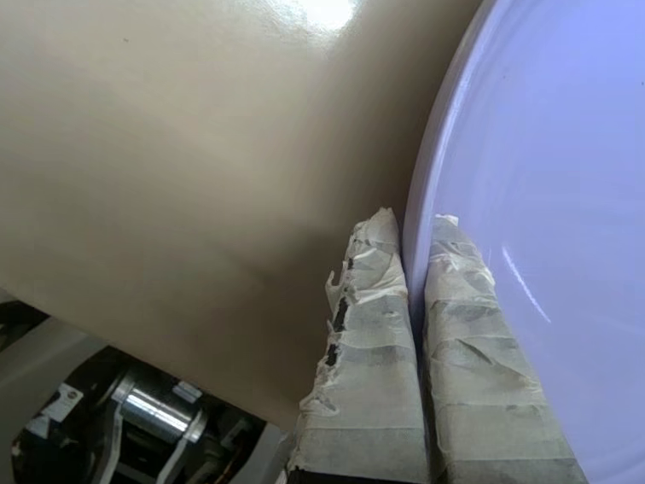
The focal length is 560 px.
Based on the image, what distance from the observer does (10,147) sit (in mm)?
125

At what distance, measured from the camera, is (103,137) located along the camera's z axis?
129 mm

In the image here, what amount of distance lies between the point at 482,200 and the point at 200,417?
887mm

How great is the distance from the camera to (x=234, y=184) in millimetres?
139

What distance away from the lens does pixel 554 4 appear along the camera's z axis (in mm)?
138

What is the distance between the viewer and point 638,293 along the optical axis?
17.9cm

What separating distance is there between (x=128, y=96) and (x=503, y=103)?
0.091m

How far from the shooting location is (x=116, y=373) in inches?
34.61

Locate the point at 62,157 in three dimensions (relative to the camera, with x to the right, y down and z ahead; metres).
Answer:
(-0.057, -0.018, 0.128)

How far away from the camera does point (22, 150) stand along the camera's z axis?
126 mm

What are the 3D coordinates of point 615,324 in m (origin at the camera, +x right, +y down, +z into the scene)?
(0.099, 0.028, 0.179)

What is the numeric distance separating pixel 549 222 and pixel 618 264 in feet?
0.112

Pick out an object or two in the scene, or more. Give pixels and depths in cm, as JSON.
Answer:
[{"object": "counter", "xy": [113, 166], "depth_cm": 13.1}]

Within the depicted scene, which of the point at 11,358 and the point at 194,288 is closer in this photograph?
the point at 194,288

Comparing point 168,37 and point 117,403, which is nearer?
point 168,37

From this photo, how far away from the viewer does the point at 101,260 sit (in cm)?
13.7

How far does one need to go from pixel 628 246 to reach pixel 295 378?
0.114 meters

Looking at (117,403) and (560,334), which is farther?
(117,403)
